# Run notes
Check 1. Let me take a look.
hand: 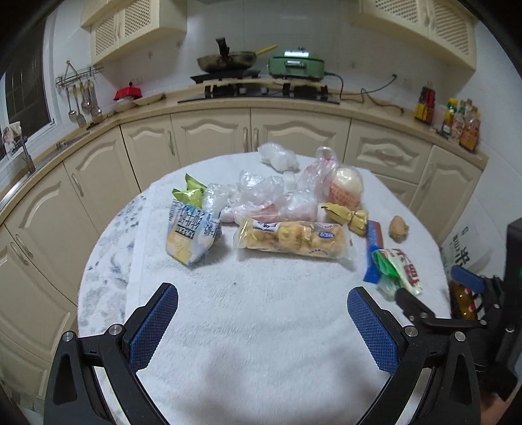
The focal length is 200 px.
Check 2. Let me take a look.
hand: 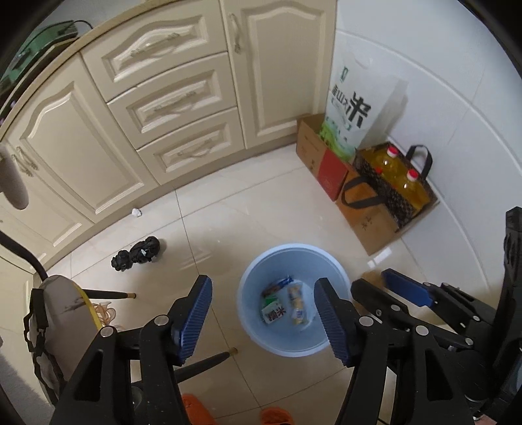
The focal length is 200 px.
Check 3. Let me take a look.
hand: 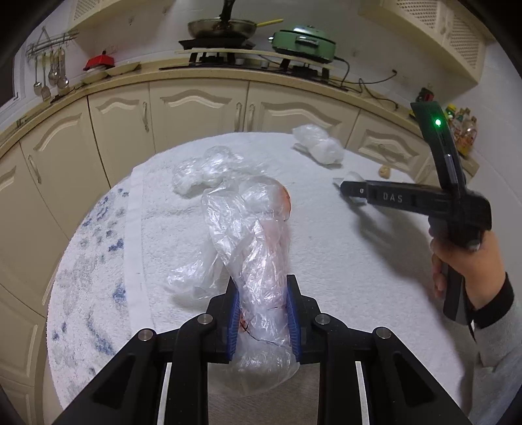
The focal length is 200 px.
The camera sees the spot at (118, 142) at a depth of 86.9 cm.
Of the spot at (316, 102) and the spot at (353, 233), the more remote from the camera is the spot at (316, 102).
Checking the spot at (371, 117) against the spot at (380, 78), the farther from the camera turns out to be the spot at (380, 78).
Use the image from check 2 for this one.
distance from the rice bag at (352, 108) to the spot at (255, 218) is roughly 57.9 cm
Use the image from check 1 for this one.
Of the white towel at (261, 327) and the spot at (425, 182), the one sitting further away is the spot at (425, 182).
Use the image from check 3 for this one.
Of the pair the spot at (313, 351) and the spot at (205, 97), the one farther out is the spot at (205, 97).
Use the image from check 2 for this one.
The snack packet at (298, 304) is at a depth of 64.9 cm.
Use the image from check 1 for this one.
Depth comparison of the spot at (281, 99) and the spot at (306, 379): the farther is the spot at (281, 99).
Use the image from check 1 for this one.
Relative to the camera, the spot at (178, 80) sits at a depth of 126.6 cm.
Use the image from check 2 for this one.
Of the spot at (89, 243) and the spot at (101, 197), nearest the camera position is the spot at (101, 197).
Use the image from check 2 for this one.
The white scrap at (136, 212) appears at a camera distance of 82.4 cm.
